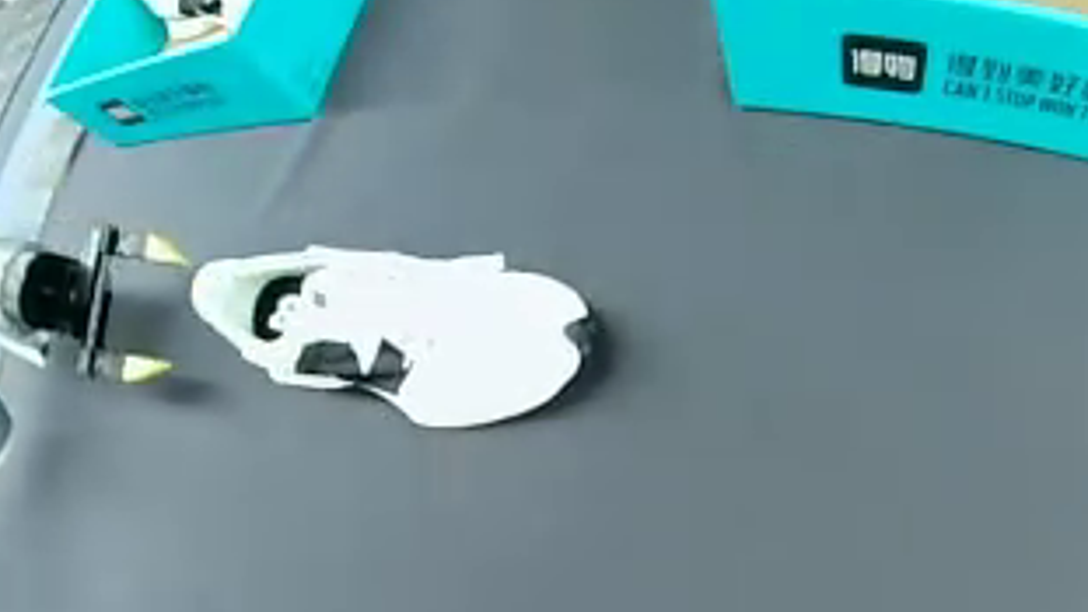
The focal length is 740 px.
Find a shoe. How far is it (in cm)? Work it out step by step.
Pixel: (400, 333)
Endpoints: (384, 401), (393, 254)
Span in the image = √((393 − 384)² + (401 − 254)²) = 147 px
Actual span ≈ 10.1 cm
Distance = focal length × actual span / span in the image = 740 × 10.1 / 147 = 50.8 cm
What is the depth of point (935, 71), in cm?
39.8
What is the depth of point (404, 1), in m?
0.65
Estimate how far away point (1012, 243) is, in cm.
42.7
